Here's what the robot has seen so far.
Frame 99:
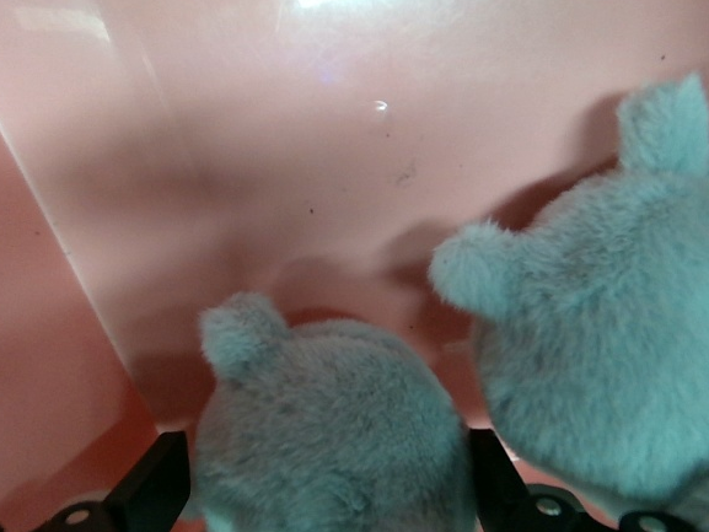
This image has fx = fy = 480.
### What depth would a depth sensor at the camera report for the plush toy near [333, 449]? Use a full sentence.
By my estimate, the plush toy near [333, 449] is 0.118 meters from the camera.

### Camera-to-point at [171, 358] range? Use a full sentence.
The distance from the camera to the point at [171, 358] is 0.172 meters.

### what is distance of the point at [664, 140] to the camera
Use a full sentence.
The point at [664, 140] appears at a camera distance of 0.122 meters.

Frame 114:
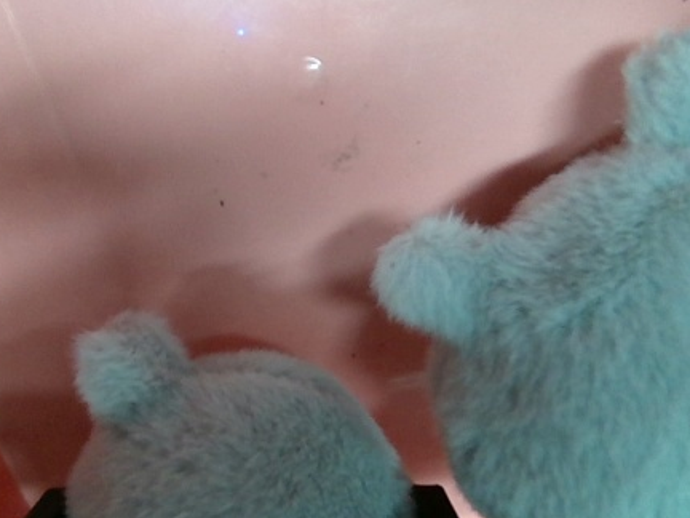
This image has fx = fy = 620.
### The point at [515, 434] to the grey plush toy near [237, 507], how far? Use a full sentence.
The actual distance between the point at [515, 434] and the grey plush toy near [237, 507] is close to 0.052 meters.

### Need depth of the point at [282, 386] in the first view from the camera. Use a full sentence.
The camera sees the point at [282, 386] in the first view at a depth of 0.126 meters.

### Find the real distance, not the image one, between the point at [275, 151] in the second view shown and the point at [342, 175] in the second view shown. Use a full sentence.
The direct distance between the point at [275, 151] in the second view shown and the point at [342, 175] in the second view shown works out to 0.017 meters.

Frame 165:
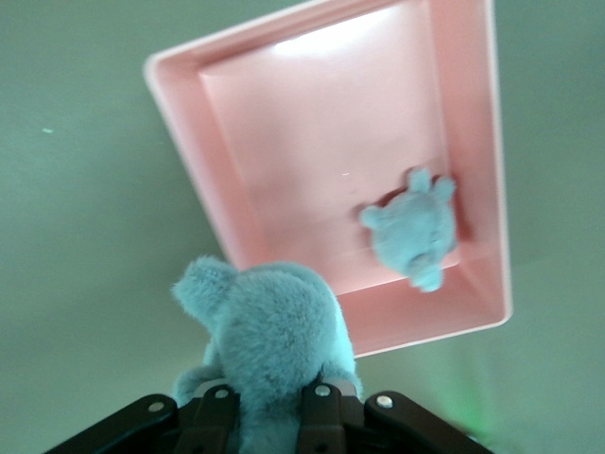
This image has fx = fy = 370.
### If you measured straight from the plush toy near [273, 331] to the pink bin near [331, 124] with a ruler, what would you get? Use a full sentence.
The real-world distance between the plush toy near [273, 331] and the pink bin near [331, 124] is approximately 0.286 meters.

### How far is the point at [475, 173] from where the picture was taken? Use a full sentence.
Seen from the camera, the point at [475, 173] lies at a depth of 0.335 meters.

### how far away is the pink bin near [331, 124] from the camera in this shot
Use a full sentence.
The range from the camera to the pink bin near [331, 124] is 0.367 meters.

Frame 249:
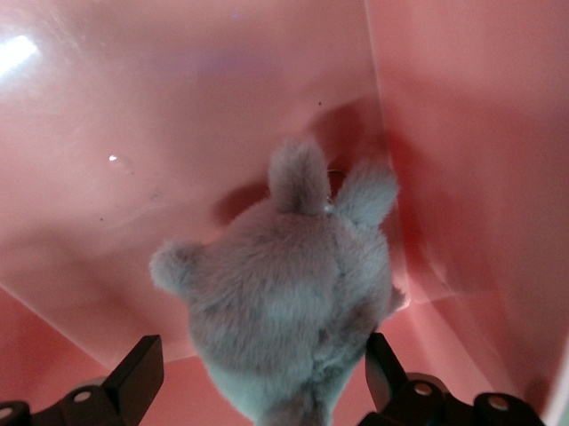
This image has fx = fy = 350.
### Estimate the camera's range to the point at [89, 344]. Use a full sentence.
The camera's distance to the point at [89, 344] comes out to 0.227 meters.

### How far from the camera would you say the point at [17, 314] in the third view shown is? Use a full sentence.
The camera is separated from the point at [17, 314] in the third view shown by 0.468 meters.

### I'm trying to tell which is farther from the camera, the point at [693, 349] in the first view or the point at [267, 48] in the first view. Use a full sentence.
Seen from the camera, of the point at [693, 349] in the first view and the point at [267, 48] in the first view the further one is the point at [267, 48] in the first view.

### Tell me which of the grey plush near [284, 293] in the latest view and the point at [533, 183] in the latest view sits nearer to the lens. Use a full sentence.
Measured from the camera, the closer of the grey plush near [284, 293] in the latest view and the point at [533, 183] in the latest view is the point at [533, 183] in the latest view.

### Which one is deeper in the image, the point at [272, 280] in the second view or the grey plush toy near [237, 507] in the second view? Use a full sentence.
Between the grey plush toy near [237, 507] in the second view and the point at [272, 280] in the second view, the one lying at greater depth is the point at [272, 280] in the second view.

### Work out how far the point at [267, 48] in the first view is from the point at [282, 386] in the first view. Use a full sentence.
Measured in 3D, the distance from the point at [267, 48] in the first view to the point at [282, 386] in the first view is 0.092 meters.

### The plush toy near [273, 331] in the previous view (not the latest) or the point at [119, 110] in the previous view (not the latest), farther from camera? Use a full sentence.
For the plush toy near [273, 331] in the previous view (not the latest) versus the point at [119, 110] in the previous view (not the latest), the deeper object is the point at [119, 110] in the previous view (not the latest).

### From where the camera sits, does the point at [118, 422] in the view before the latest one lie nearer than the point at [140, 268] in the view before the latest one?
yes

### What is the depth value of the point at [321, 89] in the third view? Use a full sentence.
Relative to the camera, the point at [321, 89] in the third view sits at a depth of 0.351 meters.

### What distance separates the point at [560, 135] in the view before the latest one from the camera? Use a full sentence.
Looking through the camera, the point at [560, 135] in the view before the latest one is about 0.372 meters away.

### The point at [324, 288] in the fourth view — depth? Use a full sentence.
By my estimate, the point at [324, 288] in the fourth view is 0.119 meters from the camera.

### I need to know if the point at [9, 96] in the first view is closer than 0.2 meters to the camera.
yes

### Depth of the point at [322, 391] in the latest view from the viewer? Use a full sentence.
Along the camera's viewing axis, the point at [322, 391] in the latest view is 0.123 meters out.

